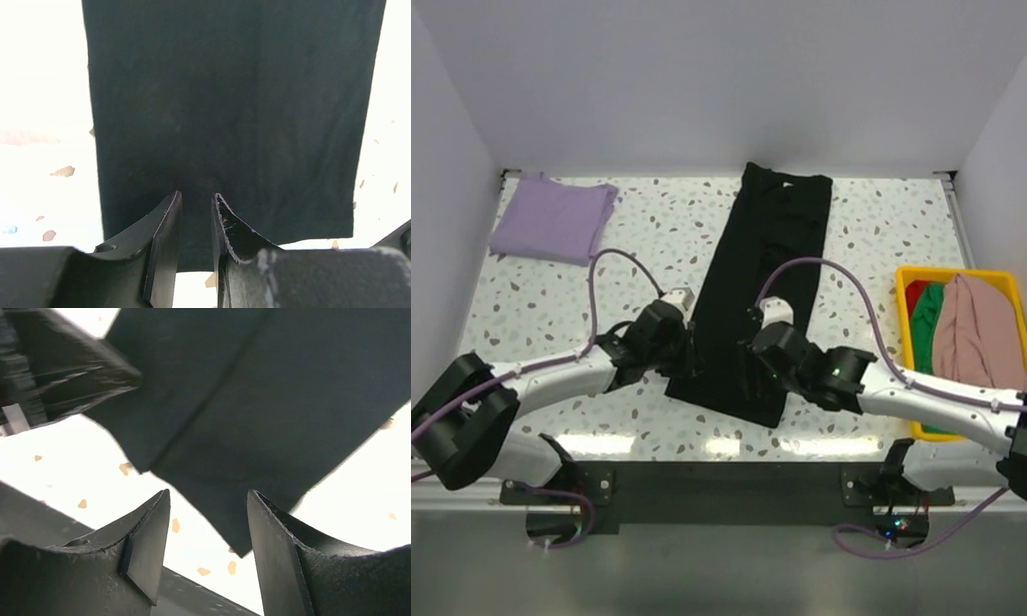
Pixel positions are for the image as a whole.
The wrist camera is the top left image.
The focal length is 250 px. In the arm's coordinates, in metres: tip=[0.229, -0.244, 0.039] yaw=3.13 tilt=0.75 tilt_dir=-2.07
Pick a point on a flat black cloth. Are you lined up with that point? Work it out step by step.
Flat black cloth: at (231, 96)
Spot straight below the gripper: (180, 183)
Gap right in the image ≈ 0.038 m
Gap up in the image ≈ 0.059 m
Image right, in the arm's axes = (cos(yaw), sin(yaw)) = (cos(3.13), sin(3.13)) = (-1.000, 0.012)
Image up, in the arm's axes = (-sin(yaw), cos(yaw)) = (-0.012, -1.000)
Move = gap right × image right + gap up × image up = 0.038 × (-1.000, 0.012) + 0.059 × (-0.012, -1.000) = (-0.039, -0.059) m
New position = tip + move = (0.229, -0.244) + (-0.039, -0.059) = (0.190, -0.303) m
Length of the move = √((-0.039)² + (-0.059)²) = 0.071 m
Lined up (within 0.02 m)? 0.071 ≥ 0.02, so no
